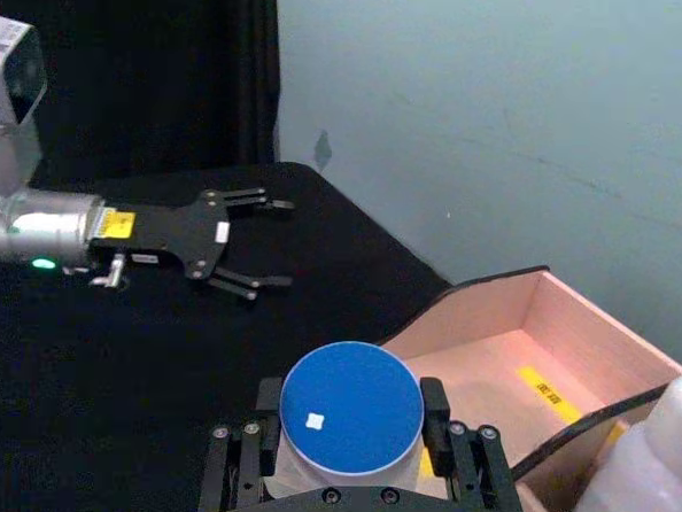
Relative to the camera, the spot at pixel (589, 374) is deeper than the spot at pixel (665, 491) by 13.9 cm.
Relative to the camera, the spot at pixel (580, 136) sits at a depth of 36.8 cm.
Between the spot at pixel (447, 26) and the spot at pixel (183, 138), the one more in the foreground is the spot at pixel (447, 26).
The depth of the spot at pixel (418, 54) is 52.3 cm.
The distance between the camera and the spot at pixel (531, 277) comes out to 32.6 cm.
